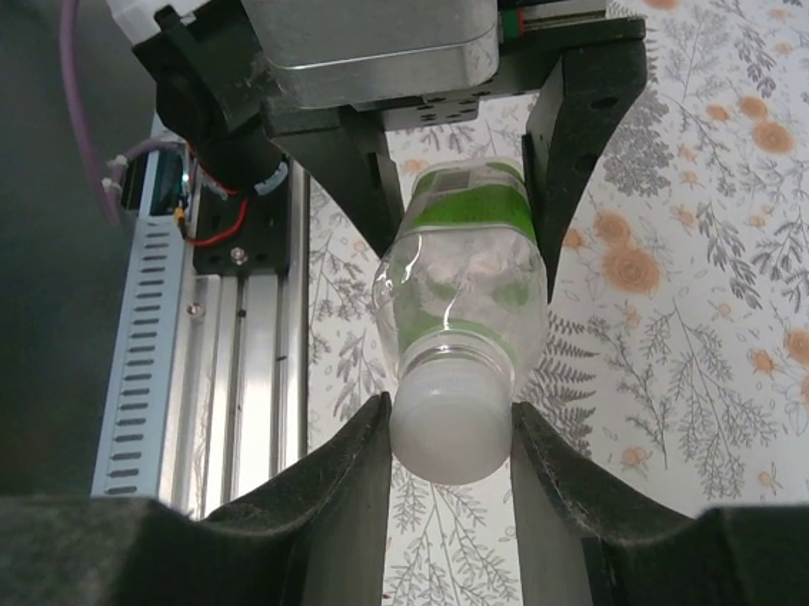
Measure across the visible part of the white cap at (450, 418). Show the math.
True size: about 3.3 cm
Edge pixels: (450, 359), (450, 483)
Size in pixels = 483 - 359 = 124 px
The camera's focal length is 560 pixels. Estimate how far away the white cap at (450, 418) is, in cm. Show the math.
Depth = focal length * true size / size in pixels = 560 * 3.3 / 124 = 14.9 cm
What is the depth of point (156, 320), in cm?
40.8
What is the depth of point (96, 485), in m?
0.35
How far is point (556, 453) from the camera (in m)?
0.10
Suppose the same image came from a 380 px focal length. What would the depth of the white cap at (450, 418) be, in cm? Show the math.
Depth = focal length * true size / size in pixels = 380 * 3.3 / 124 = 10.1 cm
